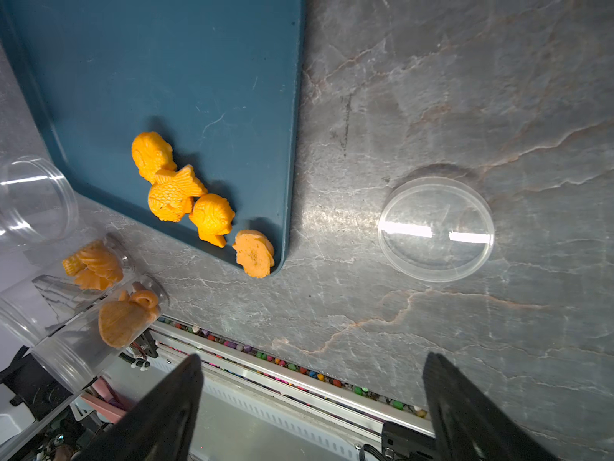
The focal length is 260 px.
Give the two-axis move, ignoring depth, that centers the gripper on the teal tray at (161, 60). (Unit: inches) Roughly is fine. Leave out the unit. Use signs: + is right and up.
[-5, +4]
